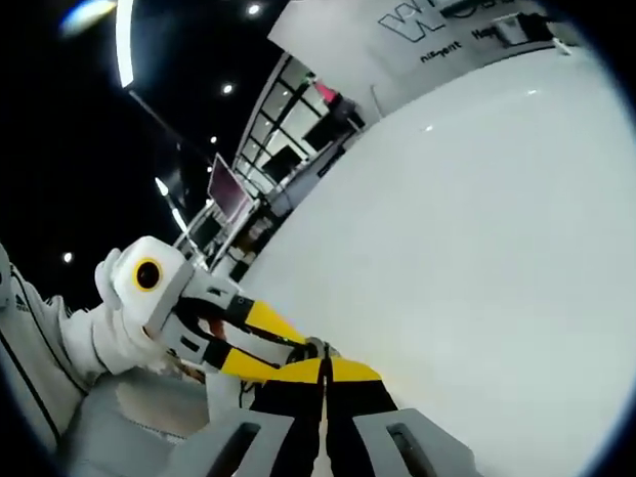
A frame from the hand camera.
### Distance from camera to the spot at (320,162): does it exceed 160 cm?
Yep

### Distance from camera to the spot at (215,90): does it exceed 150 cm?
Yep

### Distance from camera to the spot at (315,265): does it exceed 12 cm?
Yep

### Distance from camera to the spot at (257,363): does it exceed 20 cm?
Nope

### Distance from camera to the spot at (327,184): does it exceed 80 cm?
Nope

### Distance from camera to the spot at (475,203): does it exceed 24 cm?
Nope

